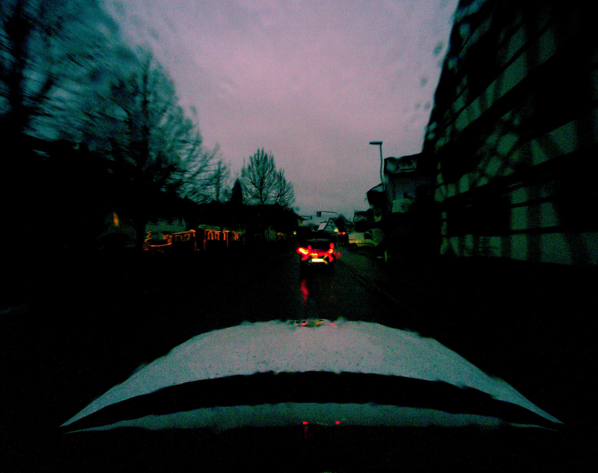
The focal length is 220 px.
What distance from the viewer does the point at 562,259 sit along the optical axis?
491cm

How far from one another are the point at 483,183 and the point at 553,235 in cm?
274

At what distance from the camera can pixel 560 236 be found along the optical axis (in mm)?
4954

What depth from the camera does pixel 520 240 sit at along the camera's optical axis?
19.7ft

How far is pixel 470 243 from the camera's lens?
8160 mm

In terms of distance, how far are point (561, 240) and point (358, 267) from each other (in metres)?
6.77

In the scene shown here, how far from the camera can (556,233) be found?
5.04 meters

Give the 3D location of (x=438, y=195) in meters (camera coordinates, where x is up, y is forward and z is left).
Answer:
(1.81, 10.40, -6.28)

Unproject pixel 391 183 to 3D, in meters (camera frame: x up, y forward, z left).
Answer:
(4.53, 19.91, -7.83)

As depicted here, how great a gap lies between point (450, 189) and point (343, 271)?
560 centimetres

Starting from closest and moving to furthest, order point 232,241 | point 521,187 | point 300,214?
point 521,187, point 232,241, point 300,214

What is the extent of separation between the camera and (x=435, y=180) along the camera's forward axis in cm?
1060

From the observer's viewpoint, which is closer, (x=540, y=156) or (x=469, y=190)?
(x=540, y=156)

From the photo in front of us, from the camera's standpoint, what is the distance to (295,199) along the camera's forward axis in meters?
27.4

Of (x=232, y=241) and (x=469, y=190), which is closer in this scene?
(x=469, y=190)

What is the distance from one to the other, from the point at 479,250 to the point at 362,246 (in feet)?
56.1

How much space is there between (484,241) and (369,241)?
56.6 feet

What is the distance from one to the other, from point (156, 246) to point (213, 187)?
19.7 ft

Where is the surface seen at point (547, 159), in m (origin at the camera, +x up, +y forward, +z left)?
(1.71, 5.14, -5.62)

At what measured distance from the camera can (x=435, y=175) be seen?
423 inches

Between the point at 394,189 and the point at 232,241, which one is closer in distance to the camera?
the point at 394,189

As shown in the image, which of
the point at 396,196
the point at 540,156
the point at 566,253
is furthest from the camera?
the point at 396,196

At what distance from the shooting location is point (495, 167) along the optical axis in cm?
672
